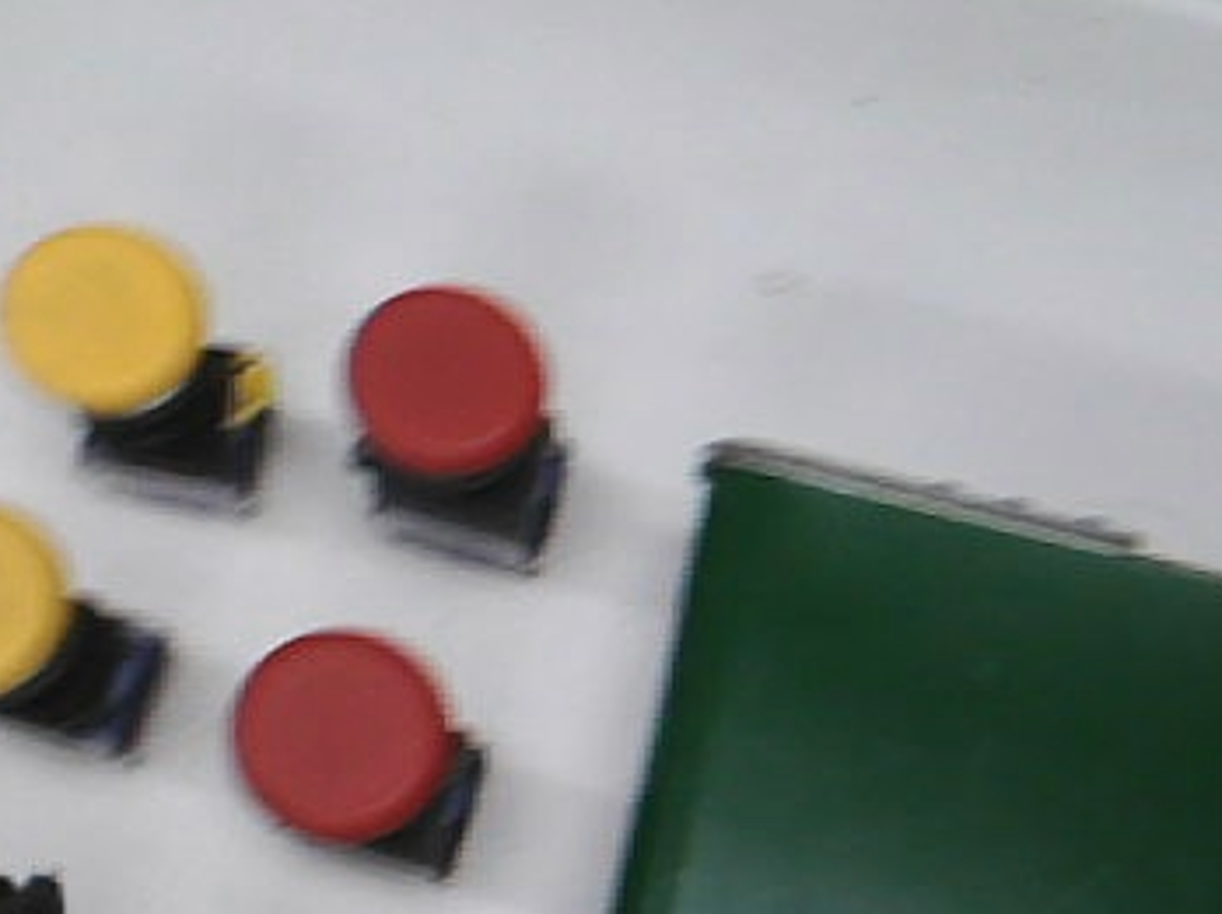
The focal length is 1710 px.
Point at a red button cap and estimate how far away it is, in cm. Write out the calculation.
Location: (344, 740)
Edge pixels: (266, 658), (419, 811)
Apparent size = √((419 - 266)² + (811 - 658)²) = 216 px
Physical size ≈ 3.7 cm
Distance = focal length · physical size / apparent size = 1710 · 3.7 / 216 = 29.3 cm
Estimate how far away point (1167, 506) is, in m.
0.388
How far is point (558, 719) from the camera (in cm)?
36.7
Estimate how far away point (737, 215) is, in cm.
40.5
